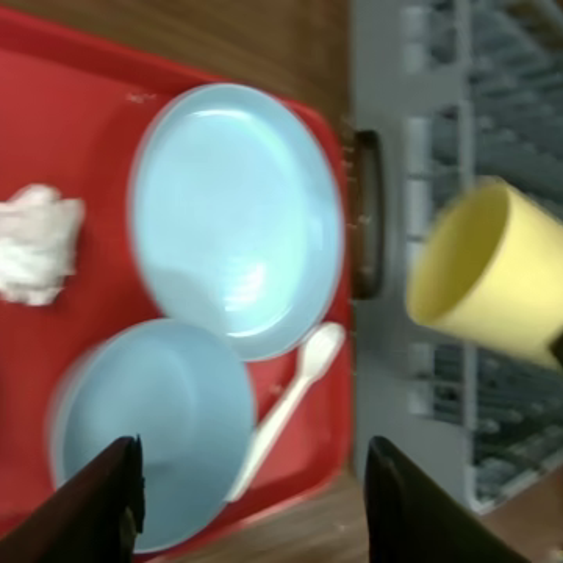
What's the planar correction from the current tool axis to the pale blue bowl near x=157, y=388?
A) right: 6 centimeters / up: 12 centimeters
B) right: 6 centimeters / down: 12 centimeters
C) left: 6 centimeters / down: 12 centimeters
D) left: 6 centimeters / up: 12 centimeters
C) left: 6 centimeters / down: 12 centimeters
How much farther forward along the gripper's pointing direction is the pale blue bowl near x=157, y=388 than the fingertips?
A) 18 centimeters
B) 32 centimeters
A) 18 centimeters
